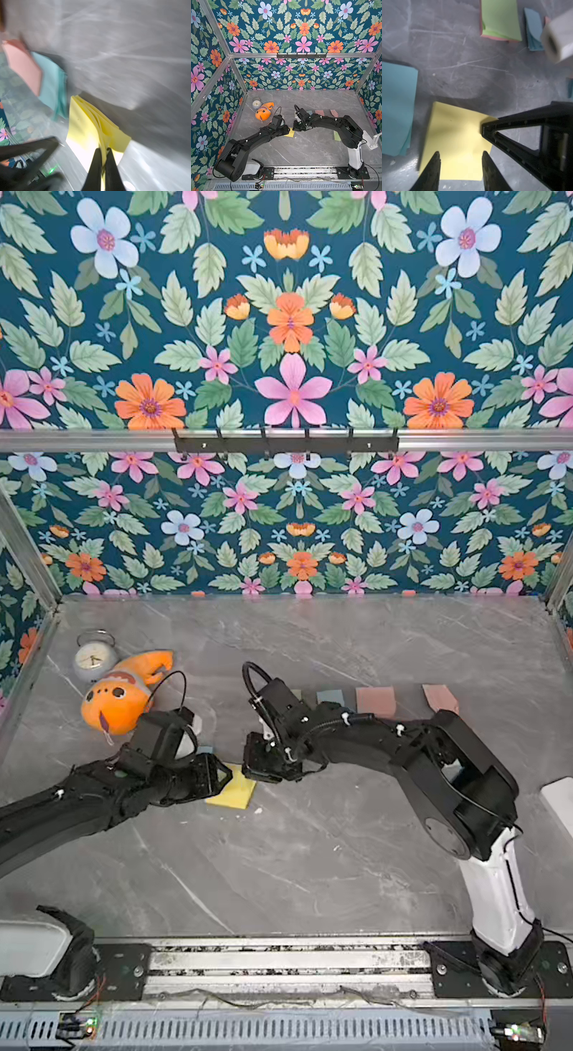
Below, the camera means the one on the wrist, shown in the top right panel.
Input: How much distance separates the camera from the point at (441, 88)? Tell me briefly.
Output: Along the camera's viewing axis, the point at (441, 88) is 11.9 centimeters out.
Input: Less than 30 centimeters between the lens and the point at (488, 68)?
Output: Yes
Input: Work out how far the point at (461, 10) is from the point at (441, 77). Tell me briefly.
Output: The Euclidean distance from the point at (461, 10) to the point at (441, 77) measures 8.7 centimeters.
